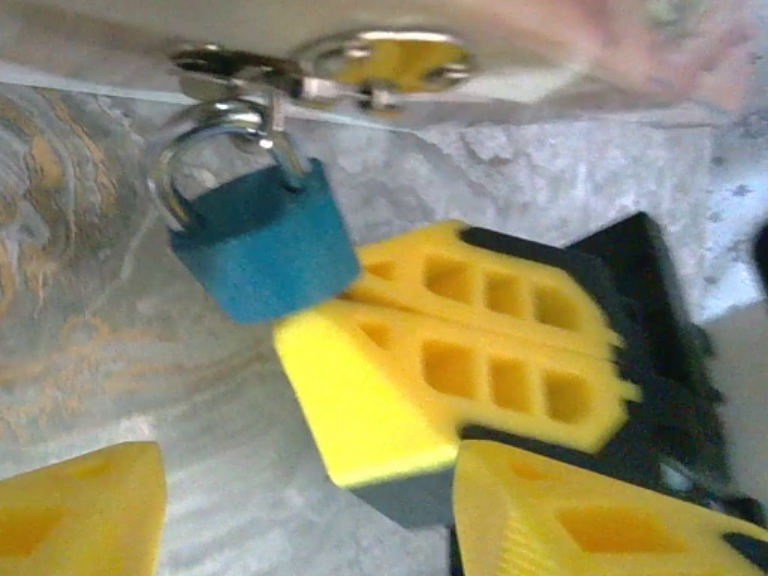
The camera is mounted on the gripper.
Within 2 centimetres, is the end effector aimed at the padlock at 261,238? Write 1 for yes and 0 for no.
0

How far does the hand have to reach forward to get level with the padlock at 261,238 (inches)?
0.3 inches

